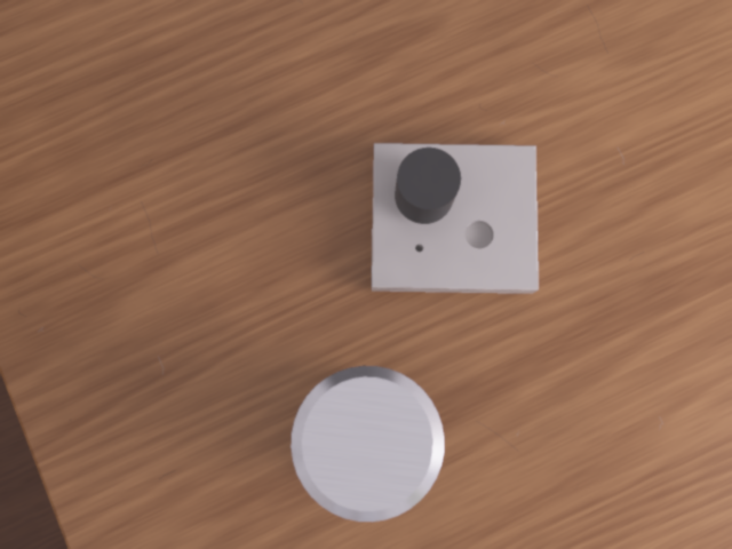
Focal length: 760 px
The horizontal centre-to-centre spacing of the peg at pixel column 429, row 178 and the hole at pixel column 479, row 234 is 3.5 cm.
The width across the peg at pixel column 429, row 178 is 3.1 cm.
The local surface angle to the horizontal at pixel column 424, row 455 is 0 deg.
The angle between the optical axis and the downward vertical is 9 deg.
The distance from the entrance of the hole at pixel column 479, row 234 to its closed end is 0.5 cm.
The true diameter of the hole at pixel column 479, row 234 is 1.5 cm.
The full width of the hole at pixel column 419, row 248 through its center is 0.4 cm.
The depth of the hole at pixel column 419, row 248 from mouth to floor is 0.6 cm.
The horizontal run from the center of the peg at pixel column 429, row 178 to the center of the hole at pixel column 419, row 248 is 2.8 cm.
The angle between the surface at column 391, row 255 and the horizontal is 0 deg.
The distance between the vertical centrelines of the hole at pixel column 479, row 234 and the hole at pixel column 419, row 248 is 3.2 cm.
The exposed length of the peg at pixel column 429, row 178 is 3.2 cm.
